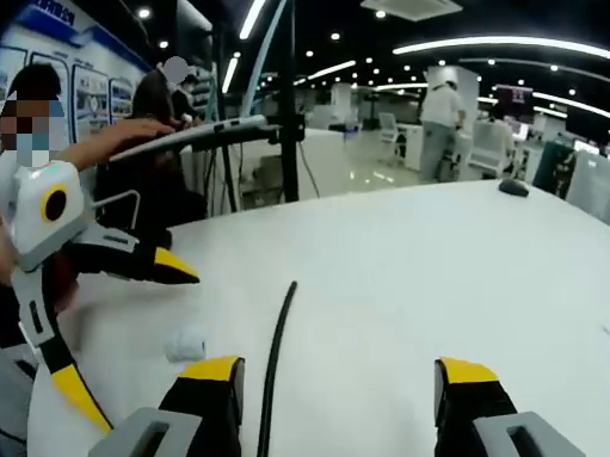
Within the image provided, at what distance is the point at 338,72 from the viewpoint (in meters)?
4.869

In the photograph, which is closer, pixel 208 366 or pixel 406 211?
pixel 208 366

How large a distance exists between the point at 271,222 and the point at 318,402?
27.9 centimetres

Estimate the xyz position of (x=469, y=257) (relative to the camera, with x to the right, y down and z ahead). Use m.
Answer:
(0.210, 0.035, 0.273)

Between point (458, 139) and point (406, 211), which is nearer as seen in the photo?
point (406, 211)

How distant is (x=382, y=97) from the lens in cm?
498.0

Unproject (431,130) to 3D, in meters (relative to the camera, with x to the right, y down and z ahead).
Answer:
(1.770, -1.425, 3.092)

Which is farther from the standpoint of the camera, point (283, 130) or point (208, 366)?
point (283, 130)

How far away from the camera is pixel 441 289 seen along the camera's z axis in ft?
0.735

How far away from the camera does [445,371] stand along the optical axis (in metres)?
0.077

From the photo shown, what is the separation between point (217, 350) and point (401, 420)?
0.463 ft

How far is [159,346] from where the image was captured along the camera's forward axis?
169 millimetres

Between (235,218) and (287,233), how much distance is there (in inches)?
4.07

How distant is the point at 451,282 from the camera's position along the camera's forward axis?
0.763 feet

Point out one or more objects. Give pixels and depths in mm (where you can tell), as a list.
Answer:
- cable [273,360]
- gland [186,343]: 176 mm

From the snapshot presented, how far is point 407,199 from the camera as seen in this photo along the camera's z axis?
1.527 feet

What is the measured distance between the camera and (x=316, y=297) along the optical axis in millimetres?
226

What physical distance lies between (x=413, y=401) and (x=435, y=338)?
0.205 feet
